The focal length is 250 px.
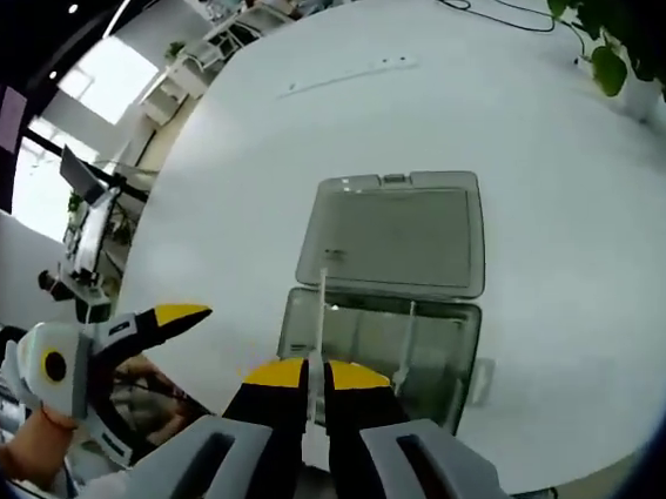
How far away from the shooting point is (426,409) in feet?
0.56

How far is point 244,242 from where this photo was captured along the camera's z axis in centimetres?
32.5

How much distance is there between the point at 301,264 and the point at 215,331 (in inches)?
6.88

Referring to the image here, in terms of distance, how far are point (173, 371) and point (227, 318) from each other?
0.553 ft

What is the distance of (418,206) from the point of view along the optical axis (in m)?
0.21

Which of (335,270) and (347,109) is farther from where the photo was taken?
(347,109)

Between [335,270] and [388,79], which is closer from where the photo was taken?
[335,270]

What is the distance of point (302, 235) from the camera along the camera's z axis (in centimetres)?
28.6

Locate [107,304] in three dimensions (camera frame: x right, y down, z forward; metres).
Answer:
(-1.837, 0.459, 1.375)

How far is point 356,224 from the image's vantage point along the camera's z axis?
23.3 cm

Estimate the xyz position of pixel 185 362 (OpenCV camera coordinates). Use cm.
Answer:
(-22.6, 17.6, 30.6)

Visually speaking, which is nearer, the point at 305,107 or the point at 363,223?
the point at 363,223

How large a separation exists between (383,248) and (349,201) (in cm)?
6.2

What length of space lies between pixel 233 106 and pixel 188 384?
0.62m

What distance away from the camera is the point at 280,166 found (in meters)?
0.35

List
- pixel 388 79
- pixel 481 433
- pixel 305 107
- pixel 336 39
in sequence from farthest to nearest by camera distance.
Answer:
1. pixel 336 39
2. pixel 305 107
3. pixel 388 79
4. pixel 481 433

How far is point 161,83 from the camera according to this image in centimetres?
278.2

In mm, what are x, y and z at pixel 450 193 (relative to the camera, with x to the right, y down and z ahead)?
(107, -51, 204)

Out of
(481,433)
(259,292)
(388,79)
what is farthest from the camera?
(388,79)

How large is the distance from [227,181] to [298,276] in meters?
0.27

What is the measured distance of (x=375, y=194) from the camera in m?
0.24

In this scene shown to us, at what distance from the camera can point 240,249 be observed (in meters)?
0.32

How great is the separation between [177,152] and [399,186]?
66.6cm
